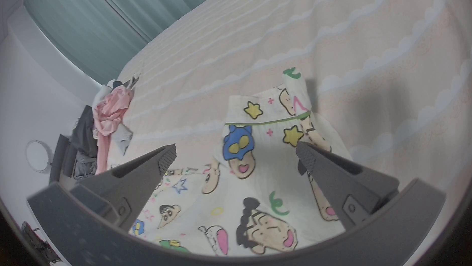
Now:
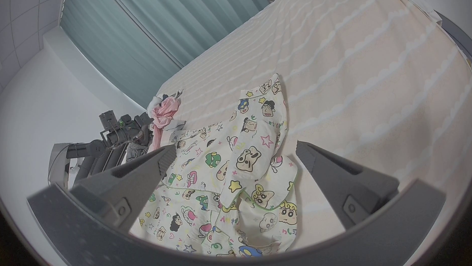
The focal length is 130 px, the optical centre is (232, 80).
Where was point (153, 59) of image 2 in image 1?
[116, 33]
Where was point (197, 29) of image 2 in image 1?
out of view
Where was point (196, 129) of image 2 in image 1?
hidden
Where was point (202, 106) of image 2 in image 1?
[156, 111]
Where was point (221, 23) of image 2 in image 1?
out of view
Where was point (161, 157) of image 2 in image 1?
on the gripper
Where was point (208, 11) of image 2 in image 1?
out of view
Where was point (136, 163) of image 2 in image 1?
on the gripper
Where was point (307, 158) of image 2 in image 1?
on the gripper
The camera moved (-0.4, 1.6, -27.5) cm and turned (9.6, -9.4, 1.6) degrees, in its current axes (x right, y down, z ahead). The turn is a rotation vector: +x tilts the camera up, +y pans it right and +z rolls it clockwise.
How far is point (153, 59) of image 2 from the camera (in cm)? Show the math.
Match in image 1: (116, 33)
Lens distortion: too large to triangulate
Depth ≈ 168.7 cm
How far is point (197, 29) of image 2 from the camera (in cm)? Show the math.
Match in image 1: out of view, so can't triangulate
Depth ≈ 144.7 cm
